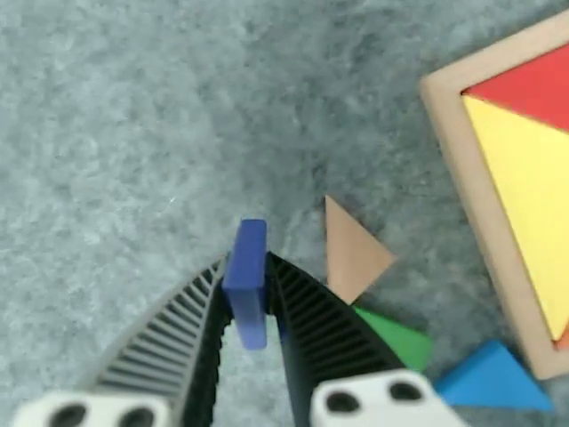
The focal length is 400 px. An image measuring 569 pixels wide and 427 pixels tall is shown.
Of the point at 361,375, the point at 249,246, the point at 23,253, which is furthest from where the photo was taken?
the point at 23,253

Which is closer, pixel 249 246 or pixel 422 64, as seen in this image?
pixel 249 246

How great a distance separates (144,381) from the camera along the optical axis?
0.08 metres

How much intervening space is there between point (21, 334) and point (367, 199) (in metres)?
0.16

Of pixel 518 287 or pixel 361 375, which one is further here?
pixel 518 287

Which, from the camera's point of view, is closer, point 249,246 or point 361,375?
point 361,375

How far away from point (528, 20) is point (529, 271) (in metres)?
0.09

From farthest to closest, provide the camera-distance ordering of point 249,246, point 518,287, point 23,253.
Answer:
point 23,253, point 518,287, point 249,246

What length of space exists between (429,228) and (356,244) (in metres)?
0.03

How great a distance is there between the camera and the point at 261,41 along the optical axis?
0.511ft

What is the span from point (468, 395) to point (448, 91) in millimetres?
113

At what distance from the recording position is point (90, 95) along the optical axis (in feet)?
0.53

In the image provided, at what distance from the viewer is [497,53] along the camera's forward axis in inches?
5.65

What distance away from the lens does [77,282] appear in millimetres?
173

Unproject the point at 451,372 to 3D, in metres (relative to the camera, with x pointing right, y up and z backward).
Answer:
(0.069, -0.064, -0.159)

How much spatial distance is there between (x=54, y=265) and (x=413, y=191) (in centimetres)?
15.2

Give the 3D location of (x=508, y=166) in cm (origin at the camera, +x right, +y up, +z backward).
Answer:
(8.4, 1.5, -14.7)

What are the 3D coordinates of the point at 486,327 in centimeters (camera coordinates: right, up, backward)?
(8.4, -4.7, -16.1)

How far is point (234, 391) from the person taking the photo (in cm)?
17.7

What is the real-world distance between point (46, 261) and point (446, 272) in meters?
0.17

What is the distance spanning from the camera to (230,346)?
0.17 metres

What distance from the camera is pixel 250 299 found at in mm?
109

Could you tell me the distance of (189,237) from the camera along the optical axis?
16.6 cm
